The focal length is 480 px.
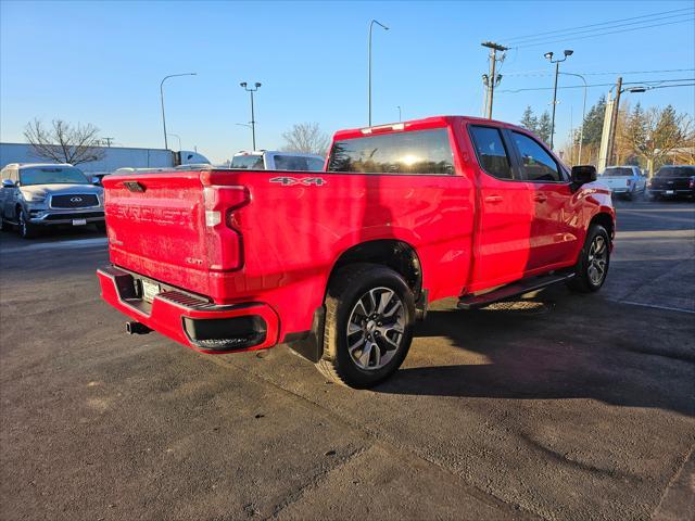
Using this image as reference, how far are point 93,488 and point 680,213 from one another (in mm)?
22055

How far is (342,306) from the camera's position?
10.3 feet

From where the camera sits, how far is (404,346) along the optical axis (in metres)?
3.64

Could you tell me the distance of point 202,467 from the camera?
8.47 ft

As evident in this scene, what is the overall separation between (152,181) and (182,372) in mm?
1582

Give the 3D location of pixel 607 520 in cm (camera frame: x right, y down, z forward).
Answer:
(116, 116, 214)

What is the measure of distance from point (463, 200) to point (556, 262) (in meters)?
2.16

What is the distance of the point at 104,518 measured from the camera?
2199 mm

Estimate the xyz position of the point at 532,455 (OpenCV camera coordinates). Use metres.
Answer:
(1.03, 1.08, 2.65)

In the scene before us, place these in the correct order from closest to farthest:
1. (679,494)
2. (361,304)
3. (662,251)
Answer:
1. (679,494)
2. (361,304)
3. (662,251)

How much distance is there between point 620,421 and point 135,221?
357cm

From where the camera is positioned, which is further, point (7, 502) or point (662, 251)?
point (662, 251)

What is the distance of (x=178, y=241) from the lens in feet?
9.80

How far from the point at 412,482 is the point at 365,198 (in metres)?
1.76

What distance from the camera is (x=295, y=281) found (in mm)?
2959

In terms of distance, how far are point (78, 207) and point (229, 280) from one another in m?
11.7

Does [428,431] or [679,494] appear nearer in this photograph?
[679,494]

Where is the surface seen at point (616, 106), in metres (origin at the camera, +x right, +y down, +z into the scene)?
(19.87, -11.36, 35.34)

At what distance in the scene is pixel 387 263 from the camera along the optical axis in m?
3.82

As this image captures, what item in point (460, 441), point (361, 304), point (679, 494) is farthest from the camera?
point (361, 304)

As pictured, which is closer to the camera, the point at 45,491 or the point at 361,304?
the point at 45,491

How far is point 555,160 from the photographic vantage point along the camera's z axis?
5.43m

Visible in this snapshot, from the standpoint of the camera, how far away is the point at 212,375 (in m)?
3.80
